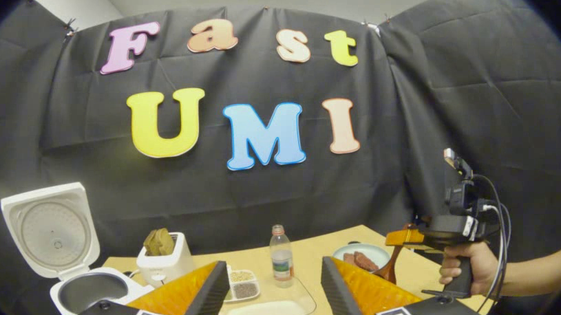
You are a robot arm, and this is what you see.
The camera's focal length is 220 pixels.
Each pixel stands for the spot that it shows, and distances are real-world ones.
Question: The point at (226, 7) to the point at (316, 116), how far? No need to be exact.
Answer: 872mm

Question: camera-to-point at (317, 46) minus camera-to-point at (152, 216)? No need to be exact.
Answer: 251mm

Question: Which is the far one, the point at (377, 286) or the point at (316, 116)?
Answer: The point at (316, 116)

Question: Tell me the distance between the camera and the point at (226, 7). No need to be exact.
Answer: 913mm

Question: Depth of the point at (265, 72) from the viewer? No need to be exact.
Answer: 987mm

Question: Tell me how far into the scene the point at (344, 227) sits, measured from the camera. No need to be exact.
Answer: 1106mm

Question: How much is the distance from the point at (265, 72) to the point at (317, 46)? No need to be exact.
Answer: 384mm

